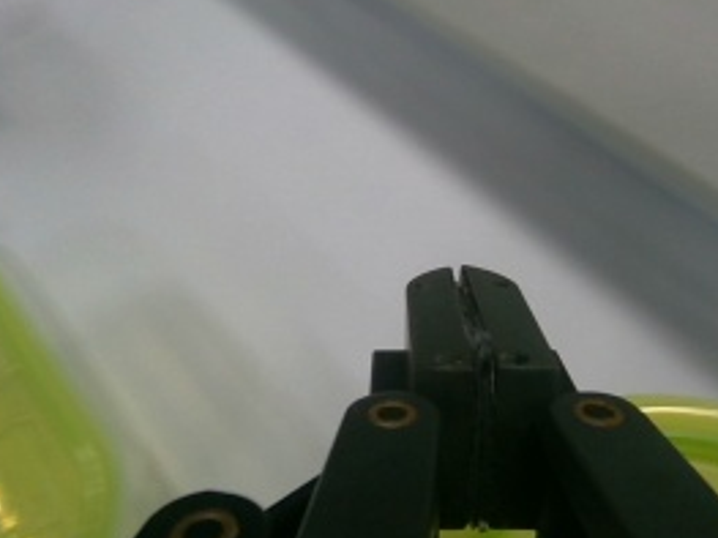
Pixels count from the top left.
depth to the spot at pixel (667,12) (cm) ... 21
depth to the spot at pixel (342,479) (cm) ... 6
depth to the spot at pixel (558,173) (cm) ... 20
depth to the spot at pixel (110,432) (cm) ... 19
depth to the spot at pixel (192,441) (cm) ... 18
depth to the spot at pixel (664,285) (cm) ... 17
